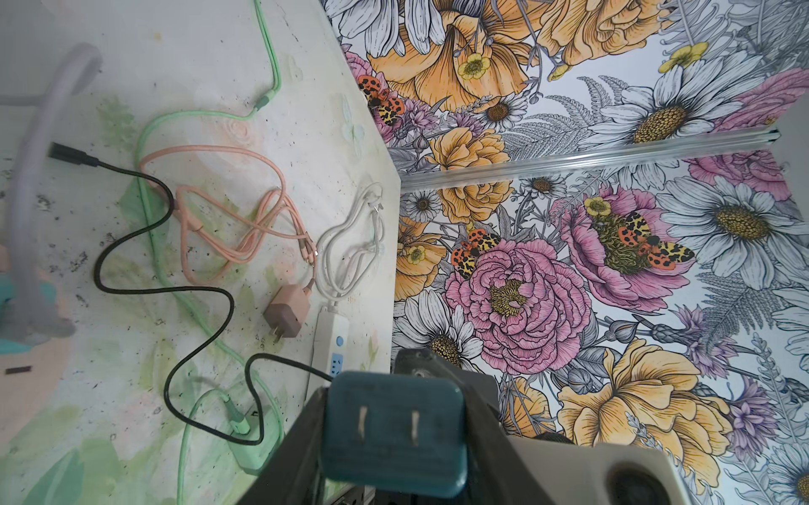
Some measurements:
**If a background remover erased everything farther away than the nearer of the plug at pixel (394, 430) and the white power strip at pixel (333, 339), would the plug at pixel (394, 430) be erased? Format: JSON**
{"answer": "no"}

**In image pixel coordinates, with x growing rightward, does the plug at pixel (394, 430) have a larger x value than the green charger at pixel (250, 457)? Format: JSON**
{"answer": "yes"}

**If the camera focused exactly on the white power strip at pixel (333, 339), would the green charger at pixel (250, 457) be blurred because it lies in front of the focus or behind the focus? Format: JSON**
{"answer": "in front of the focus"}

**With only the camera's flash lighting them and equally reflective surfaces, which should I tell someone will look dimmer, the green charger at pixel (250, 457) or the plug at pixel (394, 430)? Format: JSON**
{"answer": "the green charger"}

